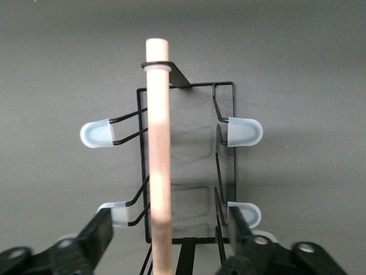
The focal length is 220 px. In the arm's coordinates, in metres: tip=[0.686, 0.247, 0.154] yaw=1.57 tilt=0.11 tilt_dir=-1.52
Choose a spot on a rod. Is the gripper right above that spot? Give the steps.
Rod: at (159, 149)
Where the gripper would land: (170, 223)
Gap right in the image ≈ -0.001 m
Gap up in the image ≈ 0.059 m
Image right, in the arm's axes = (cos(yaw), sin(yaw)) = (cos(1.57), sin(1.57)) = (0.001, 1.000)
Image up, in the arm's axes = (-sin(yaw), cos(yaw)) = (-1.000, 0.001)
Move = gap right × image right + gap up × image up = -0.001 × (0.001, 1.000) + 0.059 × (-1.000, 0.001) = (-0.059, -0.001) m
Goal = tip + move = (0.686, 0.247) + (-0.059, -0.001) = (0.627, 0.246) m
Distance to move = √((-0.059)² + (-0.001)²) = 0.059 m
Lined up (within 0.02 m)? 0.059 ≥ 0.02, so no
